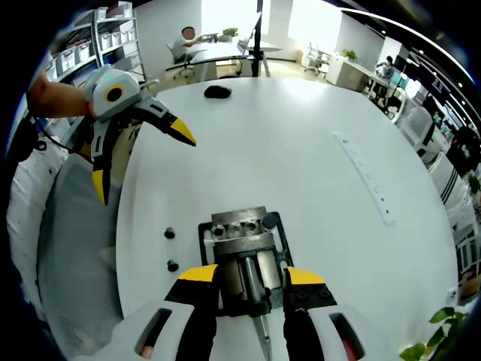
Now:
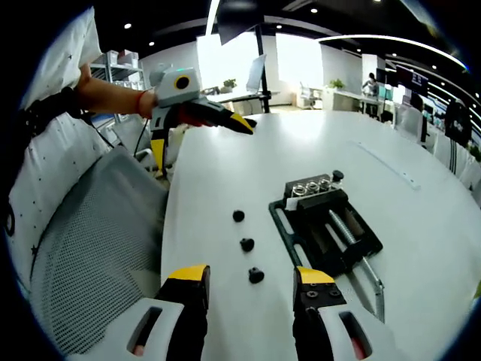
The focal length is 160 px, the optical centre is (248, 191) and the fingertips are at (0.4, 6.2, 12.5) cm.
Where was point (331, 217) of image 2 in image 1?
[246, 266]
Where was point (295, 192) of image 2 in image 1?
[214, 233]
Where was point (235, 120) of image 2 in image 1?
[176, 131]
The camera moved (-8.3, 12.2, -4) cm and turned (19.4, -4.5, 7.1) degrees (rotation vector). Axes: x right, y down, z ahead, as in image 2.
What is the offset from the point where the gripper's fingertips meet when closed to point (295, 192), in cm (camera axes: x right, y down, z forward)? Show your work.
In image 1: (214, 233)
Lens distortion: small
With the camera's turn undone = (214, 233) rotated by (-19.4, 4.5, -7.1) degrees = (232, 302)
Shift in y = 302 - 192 = 110 px
Pixels from centre = 302 - 191 = 111 px
Depth = (focal length × move down - pixels from centre × move ahead) / shift = (160 × 12.2 - 111 × (-4)) / 110 = (1952 - (-444)) / 110 = 2396 / 110 = 21.8 cm
Right of the camera ≈ 6.7 cm
Down from the camera ≈ 0.1 cm
Offset = (right, down, depth) - fingertips = (6.7, 0.1, 21.8) - (0.4, 6.2, 12.5) = (6.3, -6.1, 9.3) cm
Would closing now pinch that exact spot? no
